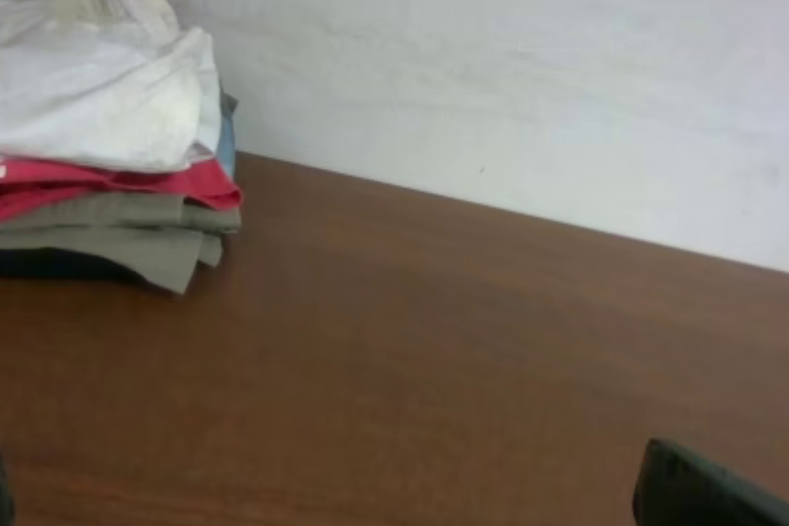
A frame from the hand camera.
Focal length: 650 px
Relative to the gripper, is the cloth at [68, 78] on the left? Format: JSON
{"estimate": true}
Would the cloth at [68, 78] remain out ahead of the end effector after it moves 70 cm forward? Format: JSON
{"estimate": false}
